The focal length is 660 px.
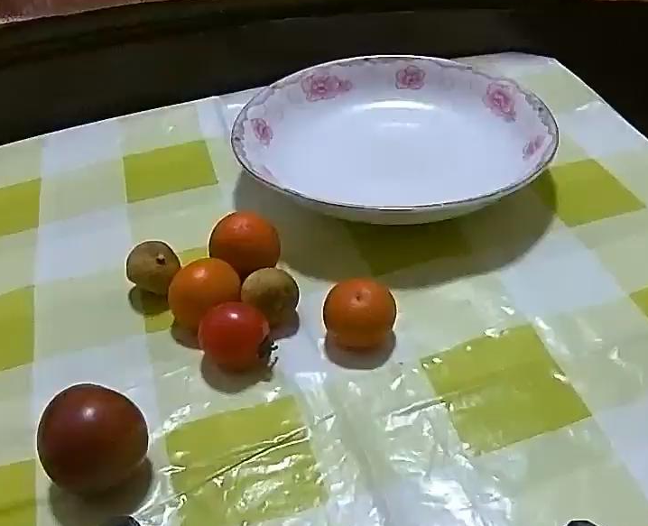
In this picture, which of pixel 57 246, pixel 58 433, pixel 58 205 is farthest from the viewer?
pixel 58 205

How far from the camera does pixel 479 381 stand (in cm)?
26.6

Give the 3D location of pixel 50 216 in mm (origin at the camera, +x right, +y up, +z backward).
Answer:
(-163, 31, -376)

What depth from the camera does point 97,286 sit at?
12.82 inches

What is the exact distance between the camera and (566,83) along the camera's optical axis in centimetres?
46.3

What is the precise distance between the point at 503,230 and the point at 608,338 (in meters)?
0.087

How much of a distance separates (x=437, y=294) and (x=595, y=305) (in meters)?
0.075

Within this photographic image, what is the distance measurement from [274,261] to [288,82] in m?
0.156

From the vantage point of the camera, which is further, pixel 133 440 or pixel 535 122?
pixel 535 122

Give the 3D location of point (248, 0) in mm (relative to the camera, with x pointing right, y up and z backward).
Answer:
(-56, 192, -460)

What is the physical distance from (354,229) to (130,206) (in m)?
0.133

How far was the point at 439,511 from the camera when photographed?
0.220m

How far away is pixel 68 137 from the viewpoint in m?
0.444

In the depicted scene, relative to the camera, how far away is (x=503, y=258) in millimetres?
324

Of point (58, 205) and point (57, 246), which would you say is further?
point (58, 205)

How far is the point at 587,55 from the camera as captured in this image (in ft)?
1.671

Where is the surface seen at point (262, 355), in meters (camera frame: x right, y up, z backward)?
(-0.026, -0.038, -0.275)

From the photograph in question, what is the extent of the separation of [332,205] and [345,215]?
1.0cm

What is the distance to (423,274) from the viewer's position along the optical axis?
12.57 inches

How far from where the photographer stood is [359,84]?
1.429 ft

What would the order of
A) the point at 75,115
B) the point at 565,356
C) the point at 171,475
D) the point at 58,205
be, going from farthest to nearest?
the point at 75,115 > the point at 58,205 > the point at 565,356 > the point at 171,475

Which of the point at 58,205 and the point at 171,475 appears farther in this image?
the point at 58,205

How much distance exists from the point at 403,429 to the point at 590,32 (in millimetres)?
403
